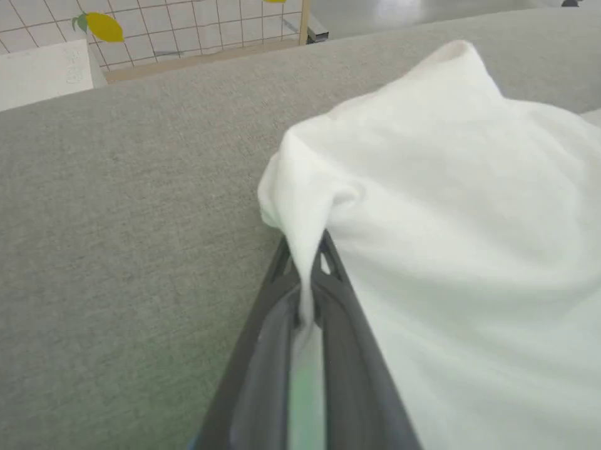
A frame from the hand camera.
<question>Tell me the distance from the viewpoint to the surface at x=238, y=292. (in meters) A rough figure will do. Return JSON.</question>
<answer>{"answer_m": 0.13}</answer>
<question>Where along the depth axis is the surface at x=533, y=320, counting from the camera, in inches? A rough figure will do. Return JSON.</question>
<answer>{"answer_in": 5}</answer>
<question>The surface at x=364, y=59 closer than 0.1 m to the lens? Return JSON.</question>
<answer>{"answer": false}</answer>
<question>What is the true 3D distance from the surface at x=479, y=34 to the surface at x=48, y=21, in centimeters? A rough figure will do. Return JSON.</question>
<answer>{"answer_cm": 67}</answer>
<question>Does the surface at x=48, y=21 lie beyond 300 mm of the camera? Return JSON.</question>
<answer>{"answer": true}</answer>
